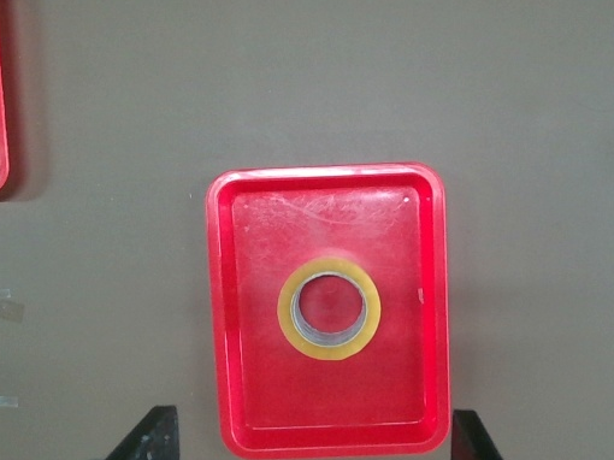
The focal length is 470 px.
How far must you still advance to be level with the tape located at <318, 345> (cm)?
That'd be 33.8 centimetres.
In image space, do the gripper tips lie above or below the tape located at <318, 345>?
The gripper tips appear below the tape located at <318, 345> in the frame.
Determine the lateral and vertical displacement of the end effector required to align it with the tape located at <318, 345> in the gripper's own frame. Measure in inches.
The alignment correction needed for the tape located at <318, 345> in the end effector's frame is 0.8 inches to the left and 3.2 inches down.
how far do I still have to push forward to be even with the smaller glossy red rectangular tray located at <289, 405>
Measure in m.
Roughly 0.381 metres.
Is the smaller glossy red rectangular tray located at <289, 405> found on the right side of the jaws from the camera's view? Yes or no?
no
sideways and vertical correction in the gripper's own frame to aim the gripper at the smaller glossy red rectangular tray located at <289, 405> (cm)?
The sideways and vertical offset from the gripper's axis to the smaller glossy red rectangular tray located at <289, 405> is 5.8 centimetres to the left and 17.1 centimetres down.
